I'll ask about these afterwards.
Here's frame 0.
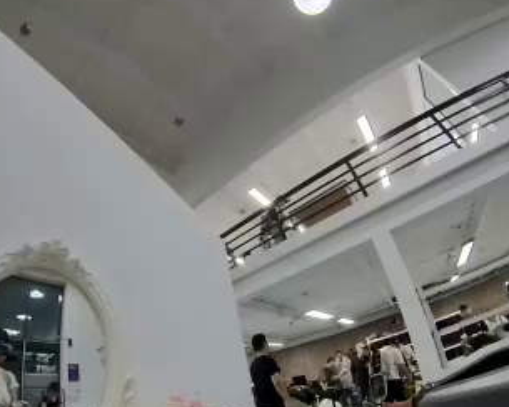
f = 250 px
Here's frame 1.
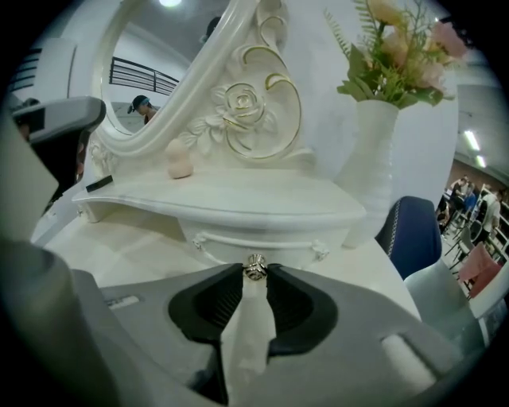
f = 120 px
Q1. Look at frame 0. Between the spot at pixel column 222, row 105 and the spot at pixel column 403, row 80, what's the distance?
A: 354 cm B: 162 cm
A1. A

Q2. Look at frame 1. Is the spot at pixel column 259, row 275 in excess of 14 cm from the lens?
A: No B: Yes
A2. A

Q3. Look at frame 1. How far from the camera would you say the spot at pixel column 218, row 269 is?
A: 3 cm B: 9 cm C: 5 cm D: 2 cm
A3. B

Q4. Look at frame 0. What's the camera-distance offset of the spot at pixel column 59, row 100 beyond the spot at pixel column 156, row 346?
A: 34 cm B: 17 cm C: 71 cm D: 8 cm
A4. A

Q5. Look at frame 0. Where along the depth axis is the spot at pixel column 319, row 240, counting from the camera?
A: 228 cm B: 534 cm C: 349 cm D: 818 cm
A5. C

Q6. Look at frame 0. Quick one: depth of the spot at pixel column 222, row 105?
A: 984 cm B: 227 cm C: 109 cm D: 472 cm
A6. D

